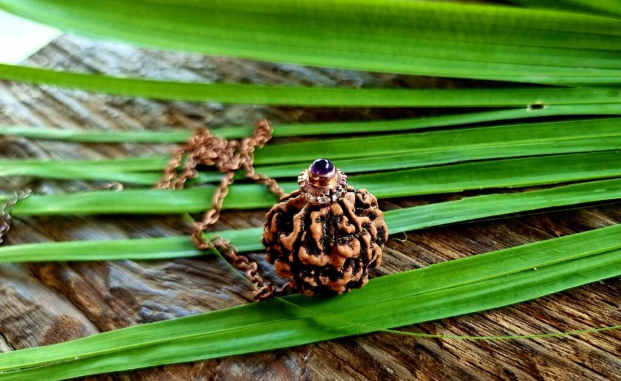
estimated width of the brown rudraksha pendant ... 2.8 centimetres
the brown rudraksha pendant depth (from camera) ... 18.6 centimetres
